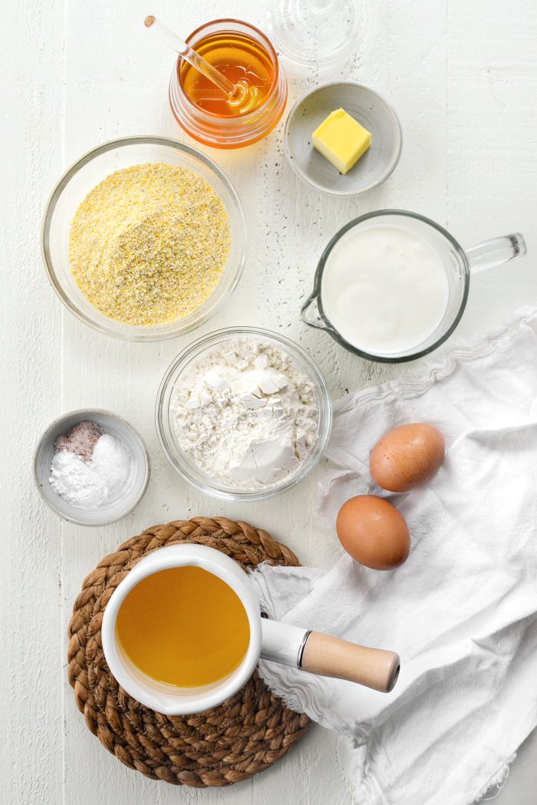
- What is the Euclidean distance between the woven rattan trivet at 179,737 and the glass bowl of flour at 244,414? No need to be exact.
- 24cm
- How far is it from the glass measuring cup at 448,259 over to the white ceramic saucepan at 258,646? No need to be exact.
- 30cm
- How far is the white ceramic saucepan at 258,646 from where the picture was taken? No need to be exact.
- 62cm
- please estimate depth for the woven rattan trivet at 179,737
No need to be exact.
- 72cm
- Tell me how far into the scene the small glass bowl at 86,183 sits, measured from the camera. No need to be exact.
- 74cm
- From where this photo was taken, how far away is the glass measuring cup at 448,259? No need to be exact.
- 70cm
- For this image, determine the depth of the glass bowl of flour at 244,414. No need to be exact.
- 69cm
